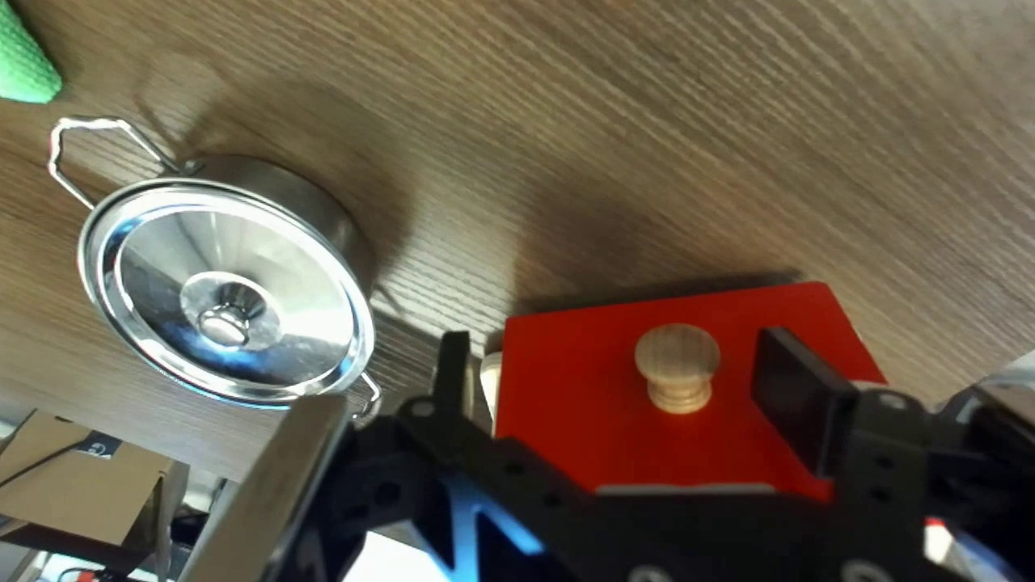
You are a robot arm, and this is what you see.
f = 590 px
- To keep the part of the shiny pot at column 219, row 306 in view, which half of the photo should you cover, the left or right?
- Right
- Suppose two copies of the round wooden knob at column 678, row 355 slid sideways at the same speed in opposite directions. Which way, left or right, is the one that exits the photo first going?
- Right
